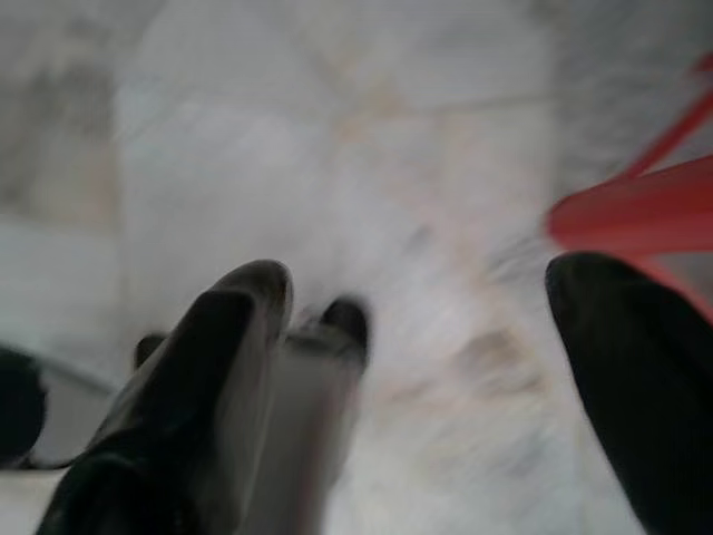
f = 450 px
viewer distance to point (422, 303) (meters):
0.606
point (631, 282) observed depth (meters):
0.076
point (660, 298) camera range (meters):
0.071
